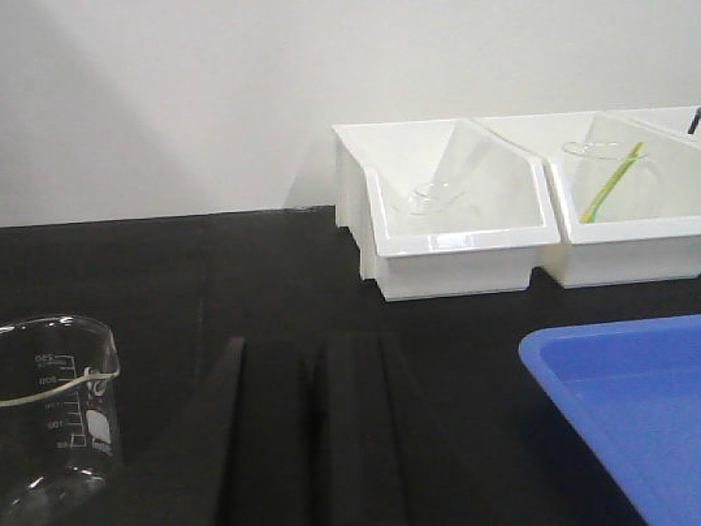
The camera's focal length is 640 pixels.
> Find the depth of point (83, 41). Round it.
I'd estimate 67 centimeters.
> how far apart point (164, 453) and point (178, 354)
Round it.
That's roughly 42 centimeters.
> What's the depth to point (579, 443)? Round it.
Roughly 40 centimeters from the viewpoint.
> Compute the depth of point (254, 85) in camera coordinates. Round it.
Somewhere near 72 centimeters.
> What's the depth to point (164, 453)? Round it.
Point (164, 453) sits about 8 centimeters away.
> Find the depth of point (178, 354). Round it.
49 centimeters, roughly.
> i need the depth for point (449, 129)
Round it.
72 centimeters, roughly.
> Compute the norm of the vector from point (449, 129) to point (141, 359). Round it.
Around 42 centimeters, point to point.
